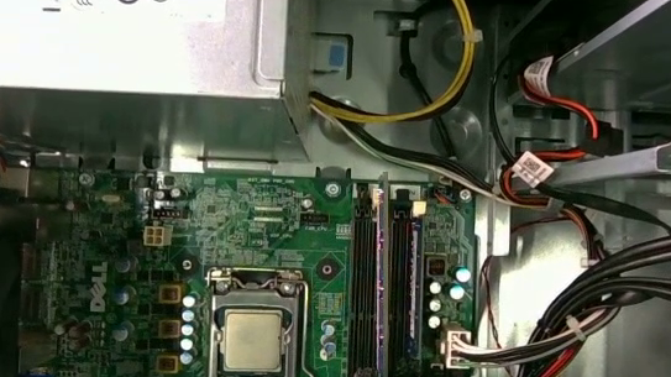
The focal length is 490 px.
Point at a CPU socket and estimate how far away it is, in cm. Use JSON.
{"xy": [255, 303], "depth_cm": 25.8}
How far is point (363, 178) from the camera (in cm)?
27.8
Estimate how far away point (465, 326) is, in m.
0.262
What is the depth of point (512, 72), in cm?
26.0
